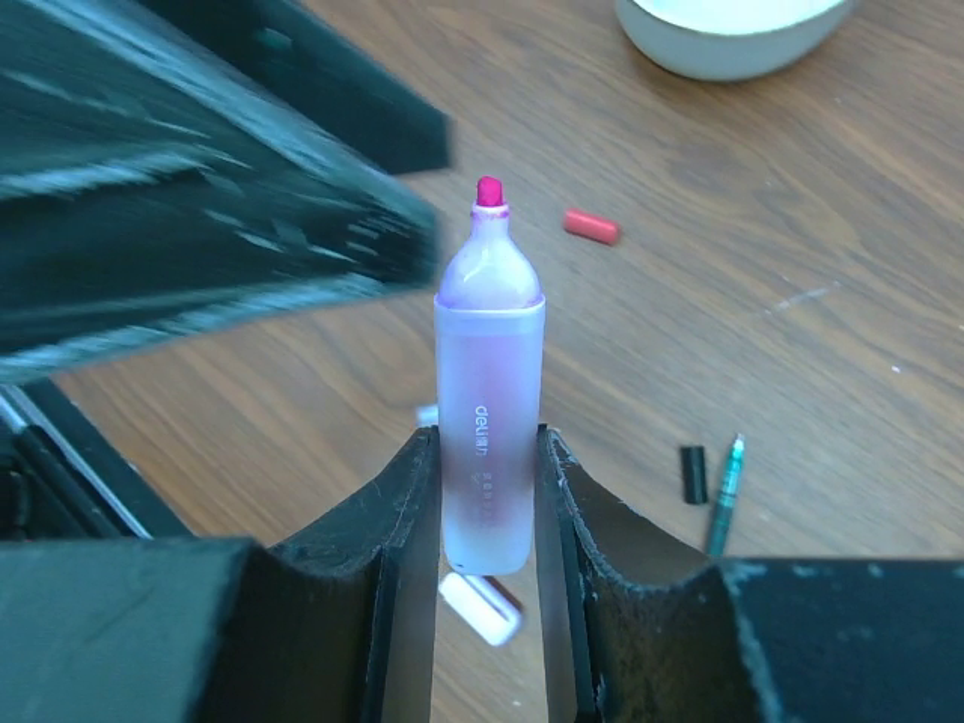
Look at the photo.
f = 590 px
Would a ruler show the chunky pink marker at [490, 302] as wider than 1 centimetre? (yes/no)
yes

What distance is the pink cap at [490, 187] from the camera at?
approx. 11.5 centimetres

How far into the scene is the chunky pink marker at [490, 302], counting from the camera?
approx. 11.9 centimetres

